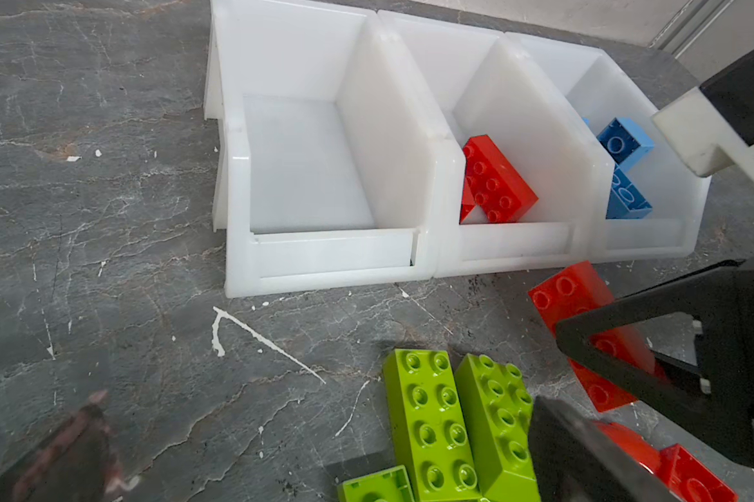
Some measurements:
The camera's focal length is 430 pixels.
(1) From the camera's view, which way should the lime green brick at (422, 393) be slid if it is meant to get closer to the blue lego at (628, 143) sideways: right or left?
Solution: right
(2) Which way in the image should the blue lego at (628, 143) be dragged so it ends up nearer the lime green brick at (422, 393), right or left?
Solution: left
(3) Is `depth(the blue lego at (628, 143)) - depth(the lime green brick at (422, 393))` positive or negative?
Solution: positive
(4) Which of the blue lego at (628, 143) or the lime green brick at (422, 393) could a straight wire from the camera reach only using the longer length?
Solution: the blue lego
